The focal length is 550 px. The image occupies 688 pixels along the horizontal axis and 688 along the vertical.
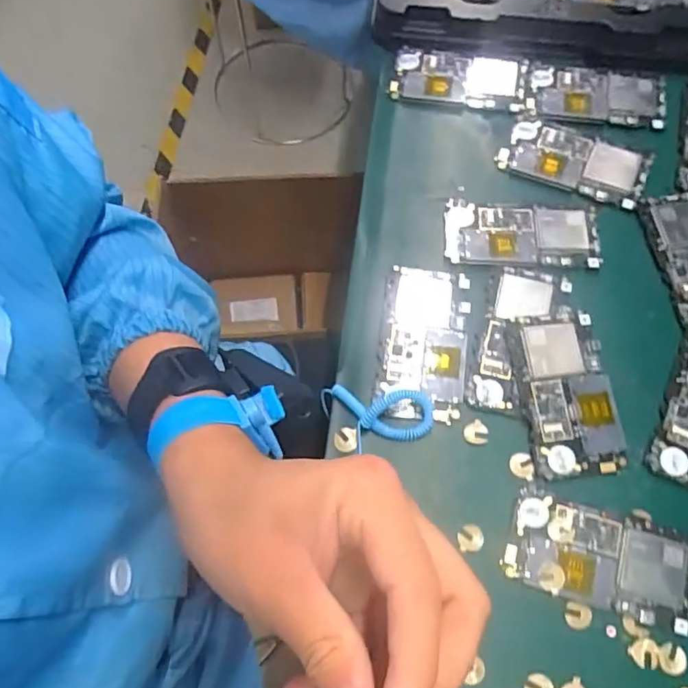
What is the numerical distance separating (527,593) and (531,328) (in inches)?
7.56

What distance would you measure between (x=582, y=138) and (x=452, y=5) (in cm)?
17.8

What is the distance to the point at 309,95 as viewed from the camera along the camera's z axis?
151.5 cm

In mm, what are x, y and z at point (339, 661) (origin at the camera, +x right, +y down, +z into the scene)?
(-1, 110, 180)

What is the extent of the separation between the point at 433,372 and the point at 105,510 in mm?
245

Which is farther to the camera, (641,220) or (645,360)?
(641,220)

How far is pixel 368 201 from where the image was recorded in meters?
0.493

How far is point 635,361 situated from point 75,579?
401 millimetres

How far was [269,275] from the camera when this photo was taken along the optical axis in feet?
3.563

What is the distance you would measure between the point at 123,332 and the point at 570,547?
1.039ft

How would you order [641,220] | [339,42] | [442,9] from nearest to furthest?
[641,220]
[442,9]
[339,42]

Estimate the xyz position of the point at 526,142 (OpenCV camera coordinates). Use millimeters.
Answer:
(165, -178, 512)

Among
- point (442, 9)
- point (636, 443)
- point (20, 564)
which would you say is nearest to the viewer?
point (20, 564)

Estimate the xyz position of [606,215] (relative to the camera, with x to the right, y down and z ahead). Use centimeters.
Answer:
(22.3, -10.7, 47.6)

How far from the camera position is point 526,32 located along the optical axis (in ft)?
1.801

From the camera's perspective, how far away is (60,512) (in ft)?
0.807

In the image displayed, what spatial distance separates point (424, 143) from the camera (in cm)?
52.3

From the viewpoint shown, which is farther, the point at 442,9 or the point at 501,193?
the point at 442,9

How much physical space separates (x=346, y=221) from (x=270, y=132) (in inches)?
28.96

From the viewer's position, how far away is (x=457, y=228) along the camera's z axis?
47.3cm

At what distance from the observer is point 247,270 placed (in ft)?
3.419

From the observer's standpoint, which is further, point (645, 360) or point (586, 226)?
point (586, 226)

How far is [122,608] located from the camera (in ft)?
0.990
